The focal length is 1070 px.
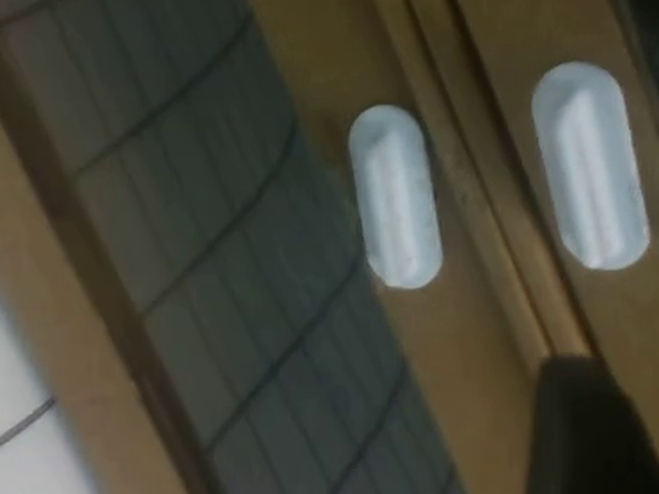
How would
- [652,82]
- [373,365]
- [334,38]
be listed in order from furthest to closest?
[373,365] → [334,38] → [652,82]

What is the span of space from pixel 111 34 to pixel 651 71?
11.7 centimetres

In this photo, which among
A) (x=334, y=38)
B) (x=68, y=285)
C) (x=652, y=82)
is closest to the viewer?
(x=652, y=82)

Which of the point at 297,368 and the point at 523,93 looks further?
the point at 297,368

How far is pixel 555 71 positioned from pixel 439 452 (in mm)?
91

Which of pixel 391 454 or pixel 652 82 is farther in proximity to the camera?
pixel 391 454

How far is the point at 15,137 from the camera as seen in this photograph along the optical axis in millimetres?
262

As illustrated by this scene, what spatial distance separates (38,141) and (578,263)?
133 mm

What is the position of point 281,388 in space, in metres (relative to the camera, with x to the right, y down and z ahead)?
(-0.011, 0.034, 0.256)

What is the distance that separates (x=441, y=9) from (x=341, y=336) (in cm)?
7.9

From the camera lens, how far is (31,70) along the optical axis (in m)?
0.252

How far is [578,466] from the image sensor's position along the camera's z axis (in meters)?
0.087

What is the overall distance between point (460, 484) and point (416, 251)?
0.057 m

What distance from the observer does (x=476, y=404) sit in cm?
23.2

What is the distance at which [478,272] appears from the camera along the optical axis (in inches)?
8.64

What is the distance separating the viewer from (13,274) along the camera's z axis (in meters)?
0.279

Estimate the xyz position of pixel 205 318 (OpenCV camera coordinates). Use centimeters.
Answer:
(-3.0, 1.7, 25.8)

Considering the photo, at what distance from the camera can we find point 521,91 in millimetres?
202

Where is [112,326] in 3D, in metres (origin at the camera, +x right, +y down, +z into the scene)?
(-0.055, 0.020, 0.272)

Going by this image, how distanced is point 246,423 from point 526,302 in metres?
0.083

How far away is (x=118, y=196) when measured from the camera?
25.6cm

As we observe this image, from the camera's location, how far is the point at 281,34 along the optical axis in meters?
0.220
